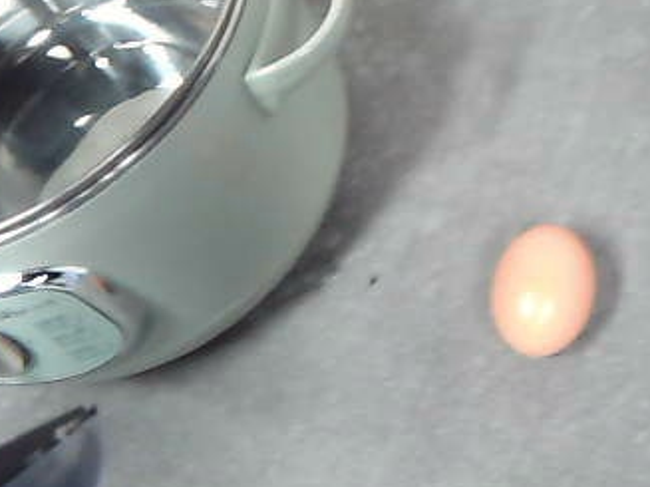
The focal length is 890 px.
If you read the image row by row starting at the top edge, which of the lid or the egg seen at (545, 271) comes up first? Answer in JSON.
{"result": "the lid"}
Which side of the egg seen at (545, 271) needs a block so the lid can't slide sideways into it, right or left, from the camera's view? Answer in JSON.
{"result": "left"}
To make the lid bump the egg seen at (545, 271) by a sideways shove, should the shove go leftward or rightward, as the camera sees it? Answer in JSON.
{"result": "rightward"}
In a Cartesian frame with y pointing up over the image, would subtracting the y of the lid from the y of the egg seen at (545, 271) give a positive or negative number? Answer in JSON.
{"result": "negative"}
